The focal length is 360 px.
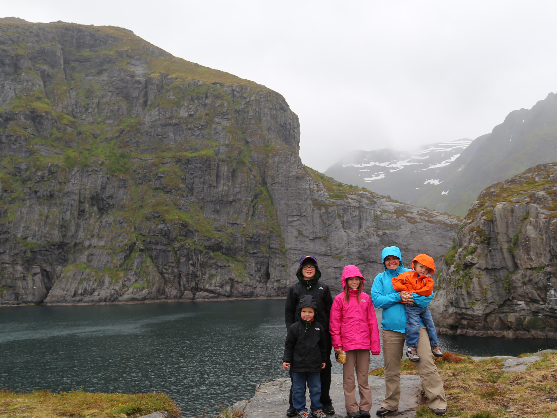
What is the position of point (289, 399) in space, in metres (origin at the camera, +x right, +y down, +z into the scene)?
(0.38, 6.71, 12.27)

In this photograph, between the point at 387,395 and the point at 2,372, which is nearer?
the point at 387,395

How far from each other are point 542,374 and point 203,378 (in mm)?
28090

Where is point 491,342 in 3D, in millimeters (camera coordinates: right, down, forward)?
(26826, 16928, 44178)

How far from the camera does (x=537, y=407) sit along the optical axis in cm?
795

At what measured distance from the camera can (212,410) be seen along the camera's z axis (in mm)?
23391

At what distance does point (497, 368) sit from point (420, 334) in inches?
257

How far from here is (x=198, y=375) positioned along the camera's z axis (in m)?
32.9

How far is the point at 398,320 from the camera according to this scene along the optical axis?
9352 mm

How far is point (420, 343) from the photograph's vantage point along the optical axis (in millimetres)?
9257

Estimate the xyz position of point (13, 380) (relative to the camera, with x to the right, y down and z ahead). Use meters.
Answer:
(-24.03, 15.63, 32.23)

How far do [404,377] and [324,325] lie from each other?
6621 millimetres

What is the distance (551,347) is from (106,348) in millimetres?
53668

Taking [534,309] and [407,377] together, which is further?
[534,309]

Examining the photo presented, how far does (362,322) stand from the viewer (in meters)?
9.35

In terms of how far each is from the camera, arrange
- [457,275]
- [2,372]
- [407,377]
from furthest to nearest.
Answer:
[457,275] → [2,372] → [407,377]

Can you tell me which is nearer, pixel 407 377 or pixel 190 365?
pixel 407 377

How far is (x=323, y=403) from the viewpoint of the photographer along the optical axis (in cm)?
991

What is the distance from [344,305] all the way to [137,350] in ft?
139

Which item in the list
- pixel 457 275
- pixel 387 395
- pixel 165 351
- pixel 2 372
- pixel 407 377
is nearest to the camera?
pixel 387 395

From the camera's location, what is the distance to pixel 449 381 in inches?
456

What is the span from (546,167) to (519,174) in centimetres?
610

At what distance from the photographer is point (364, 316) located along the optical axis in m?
9.44
